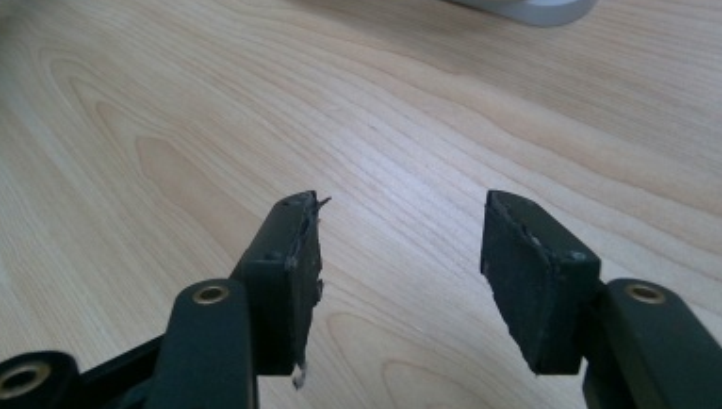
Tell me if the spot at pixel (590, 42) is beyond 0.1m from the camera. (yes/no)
Yes
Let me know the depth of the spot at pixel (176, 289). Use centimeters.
Close to 19.7cm.
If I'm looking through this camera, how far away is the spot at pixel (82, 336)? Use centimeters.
It's about 20.1cm away.
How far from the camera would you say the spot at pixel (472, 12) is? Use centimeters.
Close to 22.0cm.
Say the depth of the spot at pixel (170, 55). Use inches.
Roughly 11.1in from the viewpoint.
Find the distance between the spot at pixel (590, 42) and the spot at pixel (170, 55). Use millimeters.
~259mm
